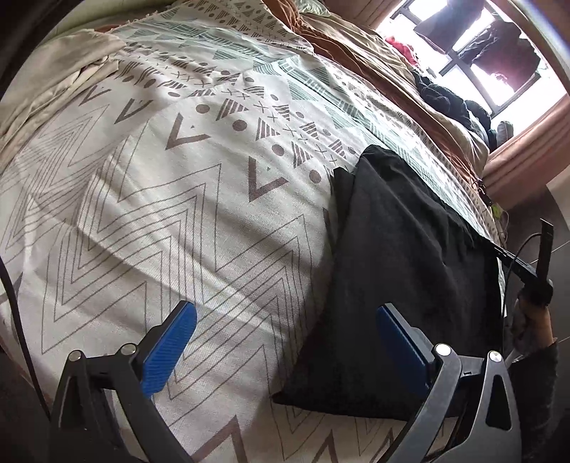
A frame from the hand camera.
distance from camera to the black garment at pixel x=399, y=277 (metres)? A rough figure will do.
Approximately 0.17 m
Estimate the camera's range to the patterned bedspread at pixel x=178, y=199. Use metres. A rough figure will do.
Approximately 0.13 m
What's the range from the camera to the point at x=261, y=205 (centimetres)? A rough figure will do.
Approximately 16 cm
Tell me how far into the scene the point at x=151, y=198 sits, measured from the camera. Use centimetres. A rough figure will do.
Approximately 12 cm
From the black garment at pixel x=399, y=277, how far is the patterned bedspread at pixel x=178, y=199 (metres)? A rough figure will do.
Approximately 0.18 m
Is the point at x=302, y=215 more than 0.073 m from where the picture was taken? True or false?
True
